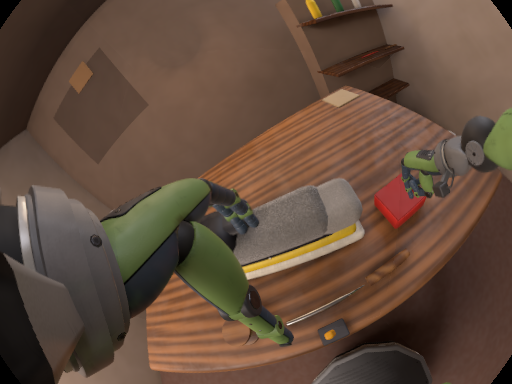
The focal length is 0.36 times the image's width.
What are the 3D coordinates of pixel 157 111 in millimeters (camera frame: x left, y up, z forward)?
(875, 715, 1353)

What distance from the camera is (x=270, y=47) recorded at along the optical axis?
1.246m

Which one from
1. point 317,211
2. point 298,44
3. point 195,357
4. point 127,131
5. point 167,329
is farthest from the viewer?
point 127,131

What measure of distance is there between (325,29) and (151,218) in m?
1.665

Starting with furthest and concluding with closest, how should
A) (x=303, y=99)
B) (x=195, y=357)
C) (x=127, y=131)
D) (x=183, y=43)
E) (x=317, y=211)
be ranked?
(x=303, y=99) → (x=127, y=131) → (x=183, y=43) → (x=195, y=357) → (x=317, y=211)

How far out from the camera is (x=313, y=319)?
37.0 centimetres

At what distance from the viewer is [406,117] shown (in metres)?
0.567

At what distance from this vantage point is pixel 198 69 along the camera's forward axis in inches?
48.64

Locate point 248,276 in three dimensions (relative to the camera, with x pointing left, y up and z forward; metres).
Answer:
(0.023, -0.256, 0.513)

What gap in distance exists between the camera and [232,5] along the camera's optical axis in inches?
36.33

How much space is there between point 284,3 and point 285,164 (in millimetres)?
1258

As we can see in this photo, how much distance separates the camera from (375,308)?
0.308m

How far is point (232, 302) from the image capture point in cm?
8.3

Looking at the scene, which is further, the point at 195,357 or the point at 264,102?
the point at 264,102

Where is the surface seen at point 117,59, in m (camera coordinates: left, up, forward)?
(1.162, 1.111, 0.926)

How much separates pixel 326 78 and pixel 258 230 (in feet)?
4.725

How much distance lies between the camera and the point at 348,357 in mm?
515

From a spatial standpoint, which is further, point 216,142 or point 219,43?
point 216,142

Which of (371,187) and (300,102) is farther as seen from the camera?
(300,102)

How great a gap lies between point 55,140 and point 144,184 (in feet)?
4.139

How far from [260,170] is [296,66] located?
49.82 inches

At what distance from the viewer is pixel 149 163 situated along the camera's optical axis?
163.3 centimetres

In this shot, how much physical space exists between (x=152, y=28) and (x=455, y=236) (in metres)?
2.067
